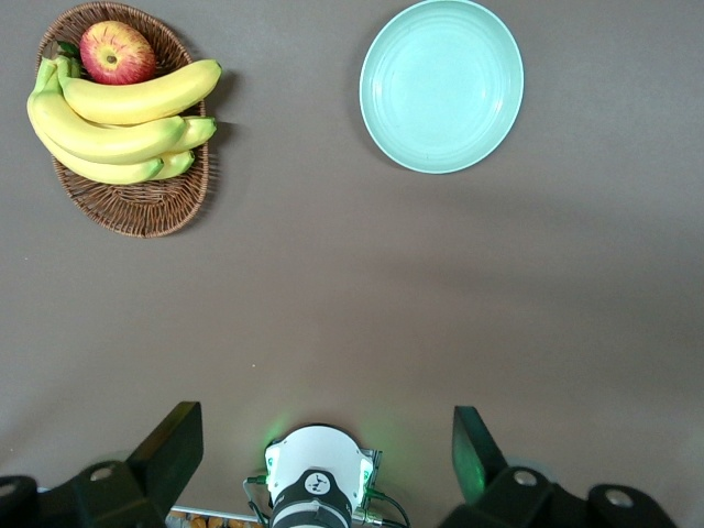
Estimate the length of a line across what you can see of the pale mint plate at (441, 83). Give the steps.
Physical size ≈ 19.8 cm
Opposite edges: (360, 86), (523, 86)
Apparent size = 523 − 360 = 163 px
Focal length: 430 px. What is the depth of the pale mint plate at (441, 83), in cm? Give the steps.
Depth = focal length × physical size / apparent size = 430 × 19.8 / 163 = 52.2 cm
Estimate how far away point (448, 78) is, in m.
0.528
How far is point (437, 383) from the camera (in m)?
0.692
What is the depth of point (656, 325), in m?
0.647
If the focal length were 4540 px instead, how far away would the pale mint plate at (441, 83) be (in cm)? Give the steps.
Depth = focal length × physical size / apparent size = 4540 × 19.8 / 163 = 551.5 cm
